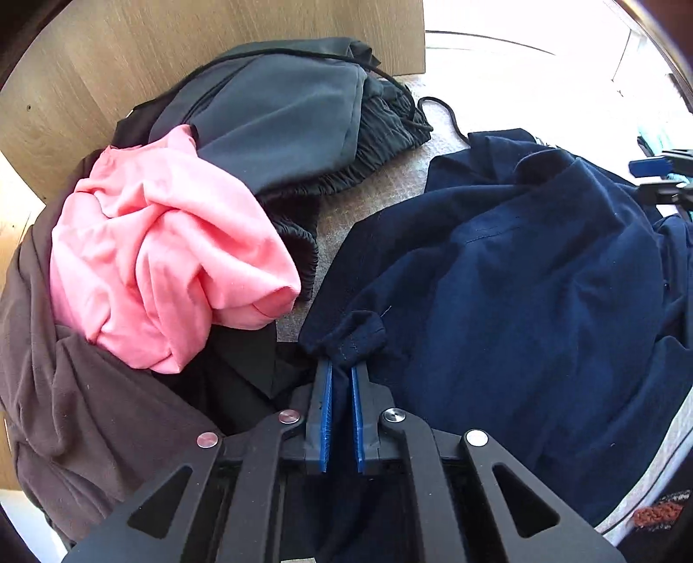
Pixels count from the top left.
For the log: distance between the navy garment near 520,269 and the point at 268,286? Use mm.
116 mm.
